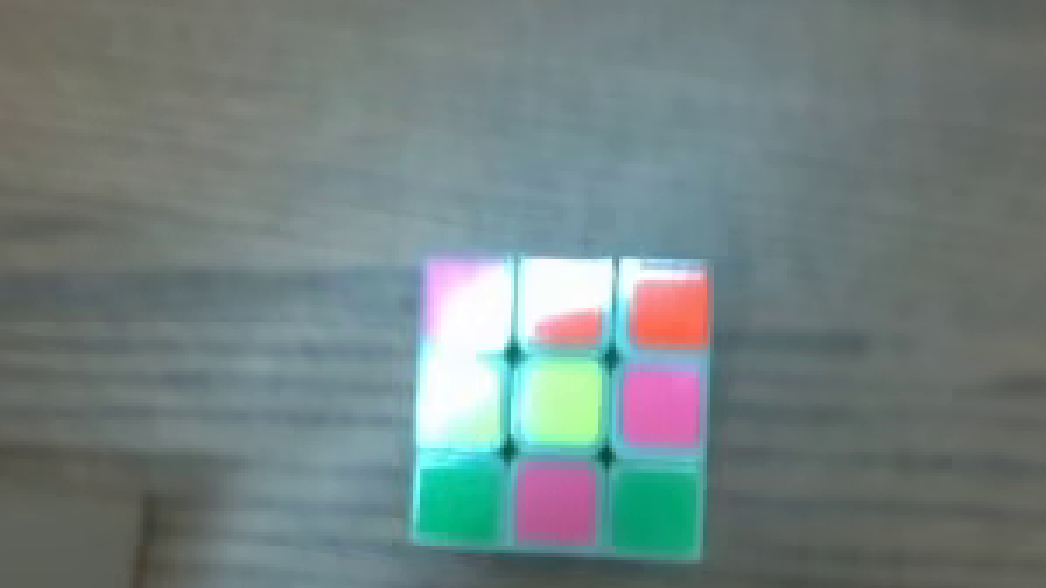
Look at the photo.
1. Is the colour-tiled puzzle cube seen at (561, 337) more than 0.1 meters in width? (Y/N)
N
